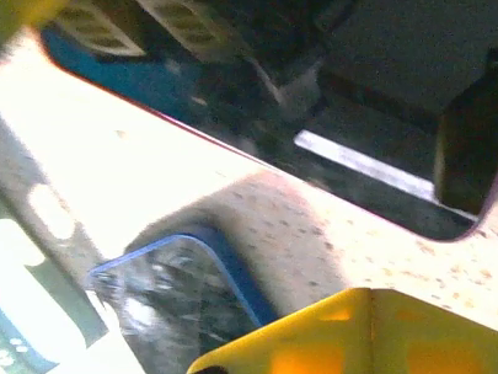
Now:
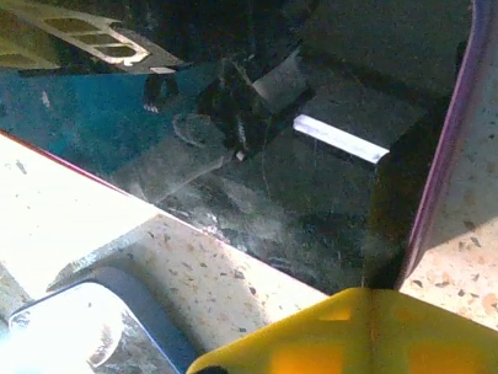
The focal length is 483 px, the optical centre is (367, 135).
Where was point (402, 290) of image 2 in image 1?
[468, 241]
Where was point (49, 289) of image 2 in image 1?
[127, 249]
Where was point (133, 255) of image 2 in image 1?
[217, 214]
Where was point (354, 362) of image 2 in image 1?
on the gripper
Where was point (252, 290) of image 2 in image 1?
[329, 246]
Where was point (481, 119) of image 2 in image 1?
out of view
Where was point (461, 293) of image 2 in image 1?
out of view
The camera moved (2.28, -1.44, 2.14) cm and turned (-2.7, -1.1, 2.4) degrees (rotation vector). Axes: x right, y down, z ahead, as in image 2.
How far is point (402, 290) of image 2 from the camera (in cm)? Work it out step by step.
Match in image 1: (468, 241)
Lens distortion: small
With the camera's turn undone = (468, 241) rotated by (2.7, 1.1, -2.4) degrees = (481, 213)
Shift in x = 481 − 402 = 79 px
Pixels from centre = 481 − 367 = 114 px
Depth = (focal length × move right − pixels from centre × move ahead) ÷ shift = (483 × 2.28 − 114 × 2.14) ÷ 79 = (1101.24 − 243.96) ÷ 79 = 857.28 ÷ 79 = 10.9 cm
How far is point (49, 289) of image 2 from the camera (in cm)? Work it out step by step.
Match in image 1: (127, 249)
Lens distortion: small
With the camera's turn undone = (127, 249) rotated by (2.7, 1.1, -2.4) degrees = (145, 234)
Shift in x = 145 − 49 = 96 px
Pixels from centre = 145 − 367 = -222 px
Depth = (focal length × move right − pixels from centre × move ahead) ÷ shift = (483 × 2.28 − (-222) × 2.14) ÷ 96 = (1101.24 − (-475.08)) ÷ 96 = 1576.32 ÷ 96 = 16.4 cm
